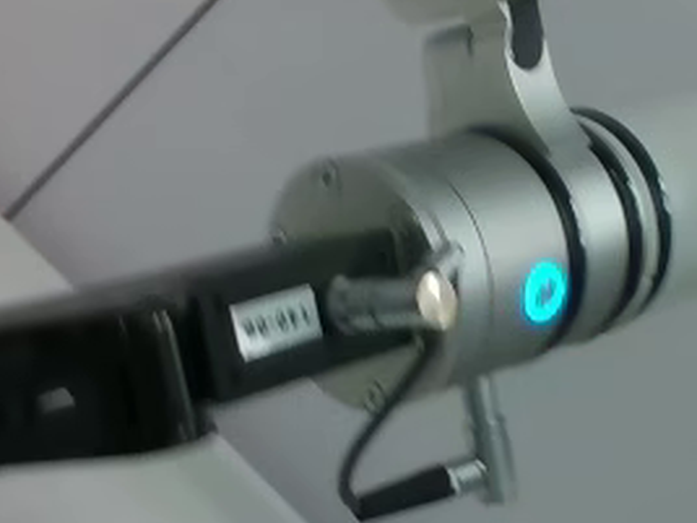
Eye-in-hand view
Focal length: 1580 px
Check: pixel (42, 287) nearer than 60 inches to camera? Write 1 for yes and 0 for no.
1

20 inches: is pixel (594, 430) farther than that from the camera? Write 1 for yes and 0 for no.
1

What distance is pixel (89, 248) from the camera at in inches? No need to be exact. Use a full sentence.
Pixel (89, 248) appears at a camera distance of 31 inches.

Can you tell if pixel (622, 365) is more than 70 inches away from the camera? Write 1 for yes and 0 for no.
0

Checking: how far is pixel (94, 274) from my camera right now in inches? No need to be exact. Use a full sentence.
The z-distance from the camera to pixel (94, 274) is 31 inches.

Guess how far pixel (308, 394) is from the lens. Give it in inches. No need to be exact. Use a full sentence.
Along the camera's viewing axis, pixel (308, 394) is 30 inches out.

